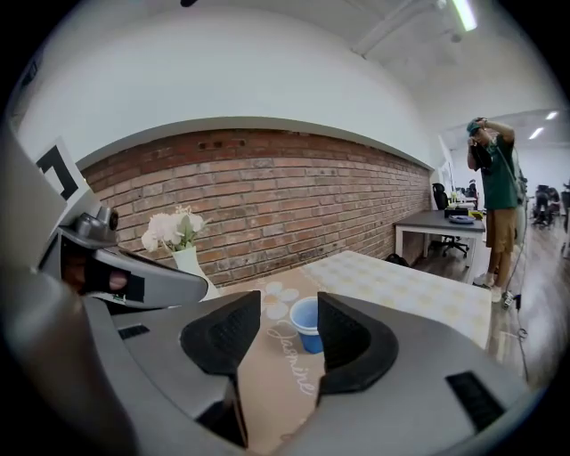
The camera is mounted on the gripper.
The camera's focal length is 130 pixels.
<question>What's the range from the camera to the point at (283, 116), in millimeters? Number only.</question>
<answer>528</answer>
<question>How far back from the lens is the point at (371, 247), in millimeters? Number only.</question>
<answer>994</answer>
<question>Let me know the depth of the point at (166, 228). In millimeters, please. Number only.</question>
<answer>219</answer>
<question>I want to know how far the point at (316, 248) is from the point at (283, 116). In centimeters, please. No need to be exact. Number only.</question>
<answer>72</answer>
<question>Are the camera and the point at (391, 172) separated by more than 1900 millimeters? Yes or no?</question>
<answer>no</answer>
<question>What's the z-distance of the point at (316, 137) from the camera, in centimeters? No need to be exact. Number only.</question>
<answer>75</answer>
